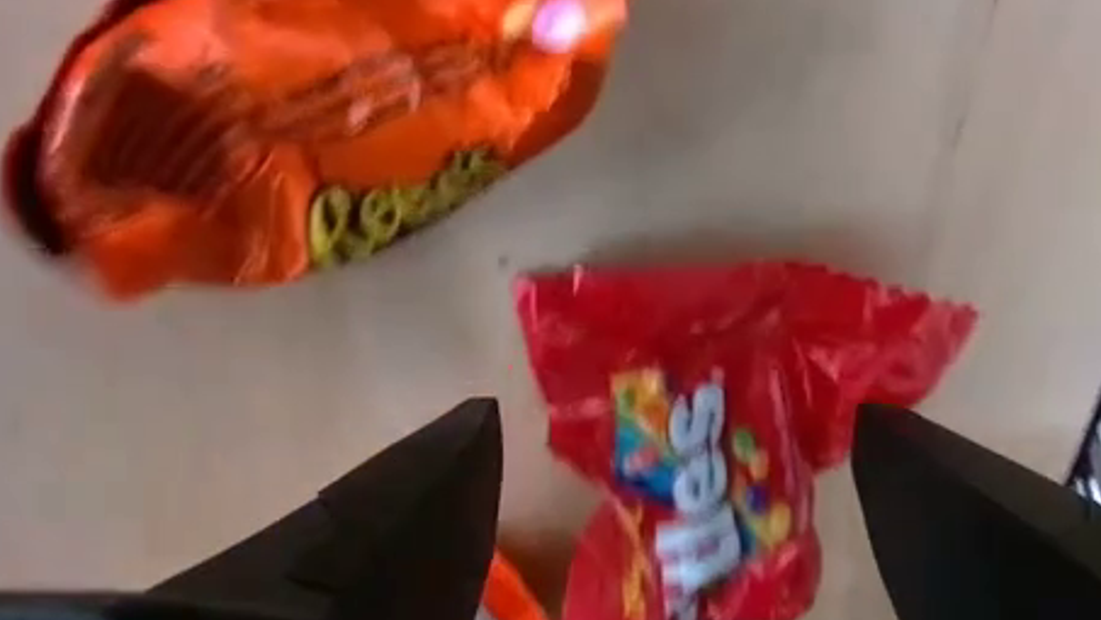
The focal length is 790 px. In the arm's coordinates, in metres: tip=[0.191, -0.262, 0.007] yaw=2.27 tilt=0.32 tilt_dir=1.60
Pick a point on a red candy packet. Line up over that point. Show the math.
Red candy packet: pixel (725, 443)
Where the gripper would land: (678, 421)
Offset right in the image ≈ 0.008 m
Offset up in the image ≈ -0.006 m
Image right, in the arm's axes = (cos(yaw), sin(yaw)) = (cos(2.27), sin(2.27)) = (-0.644, 0.765)
Image up, in the arm's axes = (-sin(yaw), cos(yaw)) = (-0.765, -0.644)
Move = offset right * image right + offset up * image up = 0.008 * (-0.644, 0.765) + (-0.006) * (-0.765, -0.644) = (-0.001, 0.010) m
Goal = tip + move = (0.191, -0.262) + (-0.001, 0.010) = (0.190, -0.252) m
Distance to move = sqrt((-0.001)^2 + 0.010^2) = 0.010 m
Lined up to begin with (within 0.02 m)? 0.010 < 0.02, so yes
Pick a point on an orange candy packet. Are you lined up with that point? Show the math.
Orange candy packet: pixel (322, 83)
Where the gripper would land: (678, 421)
Offset right in the image ≈ -0.039 m
Offset up in the image ≈ 0.053 m
Image right, in the arm's axes = (cos(yaw), sin(yaw)) = (cos(2.27), sin(2.27)) = (-0.644, 0.765)
Image up, in the arm's axes = (-sin(yaw), cos(yaw)) = (-0.765, -0.644)
Move = offset right * image right + offset up * image up = -0.039 * (-0.644, 0.765) + 0.053 * (-0.765, -0.644) = (-0.015, -0.064) m
Goal = tip + move = (0.191, -0.262) + (-0.015, -0.064) = (0.176, -0.326) m
Distance to move = sqrt((-0.015)^2 + (-0.064)^2) = 0.066 m
Lined up (within 0.02 m)? 0.066 >= 0.02, so no
